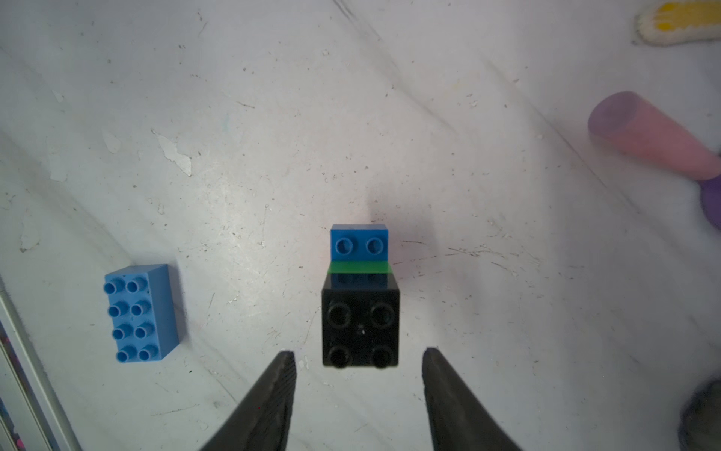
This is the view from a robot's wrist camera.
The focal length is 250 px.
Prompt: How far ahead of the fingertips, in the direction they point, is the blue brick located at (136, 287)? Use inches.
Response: 3.1

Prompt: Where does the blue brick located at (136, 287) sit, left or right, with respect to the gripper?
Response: left

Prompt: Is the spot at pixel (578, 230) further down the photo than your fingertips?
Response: no

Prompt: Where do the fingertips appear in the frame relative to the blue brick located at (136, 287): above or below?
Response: below

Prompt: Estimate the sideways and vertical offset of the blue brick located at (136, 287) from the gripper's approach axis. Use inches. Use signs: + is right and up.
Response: [-6.3, -1.3]

